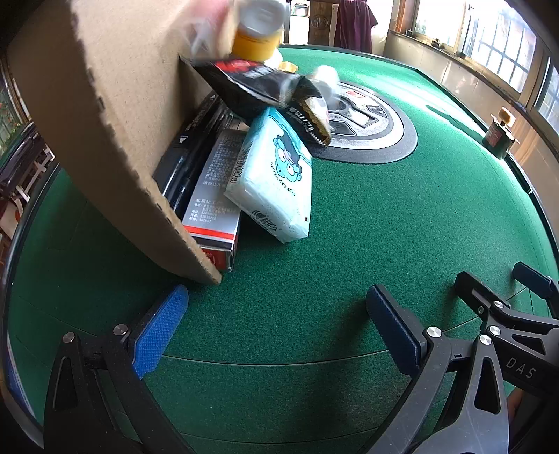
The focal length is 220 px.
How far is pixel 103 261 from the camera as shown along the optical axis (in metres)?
0.123

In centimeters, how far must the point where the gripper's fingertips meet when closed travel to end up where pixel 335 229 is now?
5.2

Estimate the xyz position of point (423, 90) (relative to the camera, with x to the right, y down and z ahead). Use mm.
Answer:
(334, -314, 325)

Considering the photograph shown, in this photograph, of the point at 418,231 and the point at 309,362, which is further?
the point at 418,231

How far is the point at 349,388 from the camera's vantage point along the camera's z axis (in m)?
0.086

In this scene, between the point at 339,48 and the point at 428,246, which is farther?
the point at 339,48

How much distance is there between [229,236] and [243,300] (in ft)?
0.127

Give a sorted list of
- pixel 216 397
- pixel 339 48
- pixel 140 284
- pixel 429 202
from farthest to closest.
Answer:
1. pixel 339 48
2. pixel 429 202
3. pixel 140 284
4. pixel 216 397

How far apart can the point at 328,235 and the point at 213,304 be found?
8.1 centimetres

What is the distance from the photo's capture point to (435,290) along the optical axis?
11.1 cm

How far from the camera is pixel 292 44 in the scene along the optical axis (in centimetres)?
43.6

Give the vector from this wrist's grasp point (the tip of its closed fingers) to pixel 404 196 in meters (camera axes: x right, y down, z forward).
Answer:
(0.105, -0.061, 0.022)

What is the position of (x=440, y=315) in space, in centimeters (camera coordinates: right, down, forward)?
(10.7, 5.7, 10.2)

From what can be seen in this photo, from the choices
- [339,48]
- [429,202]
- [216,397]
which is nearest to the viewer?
[216,397]

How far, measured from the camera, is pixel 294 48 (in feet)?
1.430

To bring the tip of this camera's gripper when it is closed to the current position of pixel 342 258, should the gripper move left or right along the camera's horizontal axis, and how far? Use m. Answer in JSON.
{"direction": "right", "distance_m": 0.040}

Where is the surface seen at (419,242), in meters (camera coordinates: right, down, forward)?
(0.103, 0.010, 0.131)

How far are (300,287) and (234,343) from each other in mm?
48

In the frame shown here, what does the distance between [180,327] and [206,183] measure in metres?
0.083

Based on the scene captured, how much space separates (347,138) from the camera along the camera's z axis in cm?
18.9

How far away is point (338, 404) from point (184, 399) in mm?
82

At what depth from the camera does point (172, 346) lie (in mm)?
97

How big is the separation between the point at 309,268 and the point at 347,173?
0.288 feet

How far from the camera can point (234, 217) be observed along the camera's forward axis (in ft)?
0.345

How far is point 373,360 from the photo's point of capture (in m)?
0.093

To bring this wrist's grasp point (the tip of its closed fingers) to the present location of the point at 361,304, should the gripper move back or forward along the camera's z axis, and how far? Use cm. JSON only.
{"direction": "back", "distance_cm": 2.0}

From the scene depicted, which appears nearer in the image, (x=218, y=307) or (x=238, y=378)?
(x=238, y=378)
